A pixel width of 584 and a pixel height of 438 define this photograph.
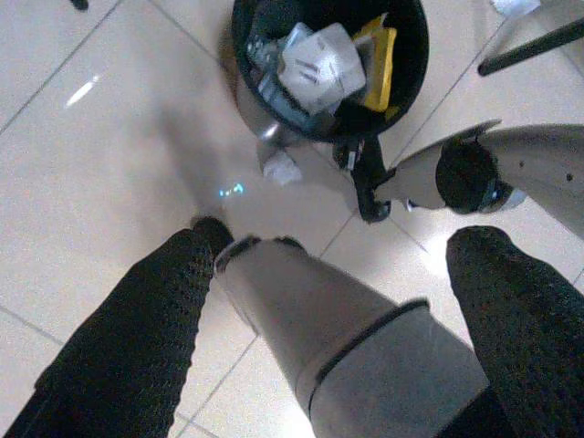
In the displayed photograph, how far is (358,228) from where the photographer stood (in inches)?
28.23

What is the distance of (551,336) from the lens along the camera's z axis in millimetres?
64

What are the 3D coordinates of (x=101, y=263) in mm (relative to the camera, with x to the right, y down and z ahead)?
(-321, 73, 611)

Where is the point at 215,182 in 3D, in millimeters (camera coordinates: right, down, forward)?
(-136, -64, 639)

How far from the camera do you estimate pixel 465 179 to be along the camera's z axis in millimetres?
404

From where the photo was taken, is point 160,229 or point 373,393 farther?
point 160,229

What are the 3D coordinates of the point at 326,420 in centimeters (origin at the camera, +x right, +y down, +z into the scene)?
(1.4, 8.7, 15.9)

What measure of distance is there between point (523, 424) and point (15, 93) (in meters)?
0.717

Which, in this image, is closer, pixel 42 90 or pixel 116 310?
pixel 116 310

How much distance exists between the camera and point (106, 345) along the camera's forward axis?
6.2 centimetres

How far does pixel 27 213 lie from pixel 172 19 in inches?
15.21

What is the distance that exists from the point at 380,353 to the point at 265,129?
0.481 m

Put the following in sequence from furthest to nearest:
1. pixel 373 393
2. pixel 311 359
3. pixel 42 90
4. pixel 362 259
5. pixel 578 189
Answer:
pixel 362 259
pixel 42 90
pixel 578 189
pixel 311 359
pixel 373 393

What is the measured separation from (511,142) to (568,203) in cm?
8.4

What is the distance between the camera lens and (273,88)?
0.536m

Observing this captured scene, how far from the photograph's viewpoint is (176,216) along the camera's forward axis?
63.1 cm

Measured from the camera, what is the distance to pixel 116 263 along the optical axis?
2.023ft

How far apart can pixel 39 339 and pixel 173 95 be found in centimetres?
45.8

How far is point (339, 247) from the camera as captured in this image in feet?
2.338

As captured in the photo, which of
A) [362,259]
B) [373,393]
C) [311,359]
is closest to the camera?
[373,393]

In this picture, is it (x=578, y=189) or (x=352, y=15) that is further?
(x=352, y=15)

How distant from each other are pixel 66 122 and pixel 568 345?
26.76 inches

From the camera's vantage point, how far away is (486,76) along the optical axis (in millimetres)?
766
